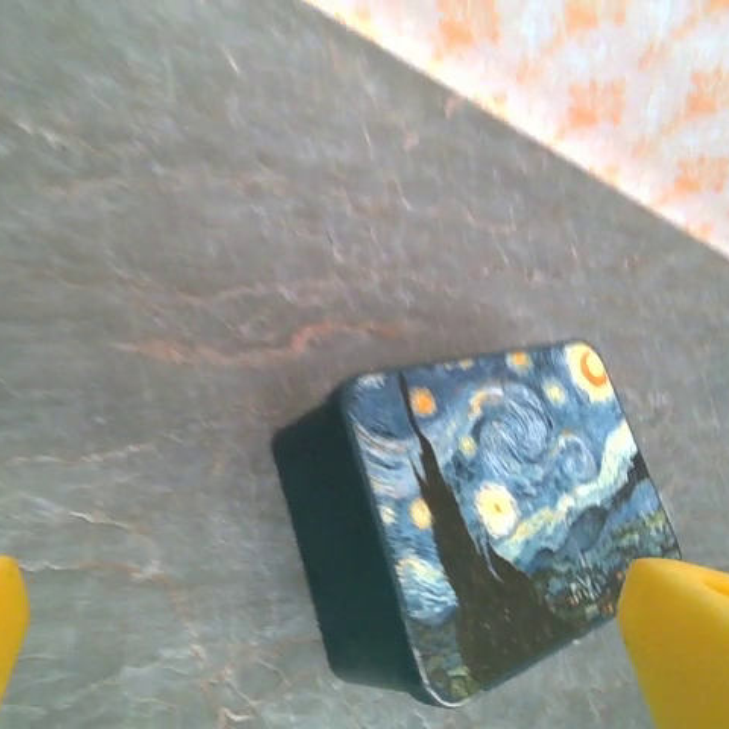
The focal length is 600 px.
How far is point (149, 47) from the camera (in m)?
0.35
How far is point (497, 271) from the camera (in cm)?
43.1
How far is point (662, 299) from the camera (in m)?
0.53
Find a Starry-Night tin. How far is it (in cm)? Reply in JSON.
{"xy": [476, 508], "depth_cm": 24.8}
